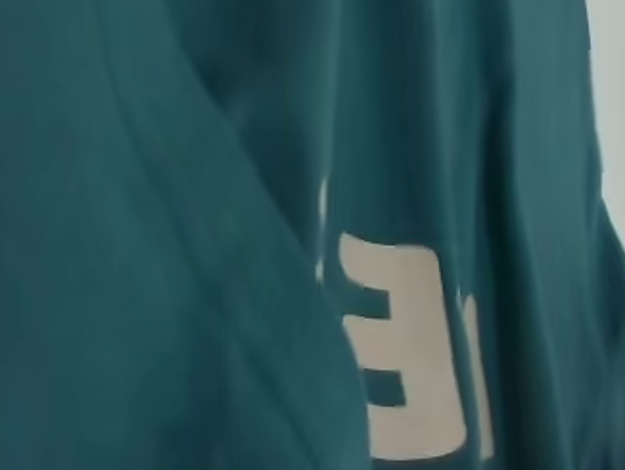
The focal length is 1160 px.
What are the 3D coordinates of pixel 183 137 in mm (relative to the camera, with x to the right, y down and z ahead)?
(-23, -18, 210)

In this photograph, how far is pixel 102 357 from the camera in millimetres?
181

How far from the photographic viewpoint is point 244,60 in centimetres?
22.9

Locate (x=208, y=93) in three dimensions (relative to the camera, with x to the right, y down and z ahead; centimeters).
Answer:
(-2.0, -2.7, 21.9)

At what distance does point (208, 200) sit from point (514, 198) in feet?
0.566

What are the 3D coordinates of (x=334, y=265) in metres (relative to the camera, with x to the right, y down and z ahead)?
(0.005, 0.007, 0.268)

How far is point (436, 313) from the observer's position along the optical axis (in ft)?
0.947

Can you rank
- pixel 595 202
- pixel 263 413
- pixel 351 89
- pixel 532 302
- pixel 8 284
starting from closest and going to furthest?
pixel 8 284 → pixel 263 413 → pixel 351 89 → pixel 532 302 → pixel 595 202

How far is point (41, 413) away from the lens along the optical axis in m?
0.166

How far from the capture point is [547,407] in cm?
34.0

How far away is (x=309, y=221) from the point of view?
21.8 cm

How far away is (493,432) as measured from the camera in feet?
1.067

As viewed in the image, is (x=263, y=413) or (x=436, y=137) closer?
(x=263, y=413)

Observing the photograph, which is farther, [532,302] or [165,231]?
[532,302]

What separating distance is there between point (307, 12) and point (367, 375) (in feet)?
0.276

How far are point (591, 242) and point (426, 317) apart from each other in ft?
0.638

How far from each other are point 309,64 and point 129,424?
0.085 meters

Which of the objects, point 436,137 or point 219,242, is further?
point 436,137

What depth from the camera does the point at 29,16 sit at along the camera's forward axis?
17.8 centimetres

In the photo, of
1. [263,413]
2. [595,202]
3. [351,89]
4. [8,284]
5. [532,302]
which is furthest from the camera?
[595,202]

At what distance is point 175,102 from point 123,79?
14mm

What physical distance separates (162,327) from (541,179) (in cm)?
24.5

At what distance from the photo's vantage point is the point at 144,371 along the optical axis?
0.189 metres
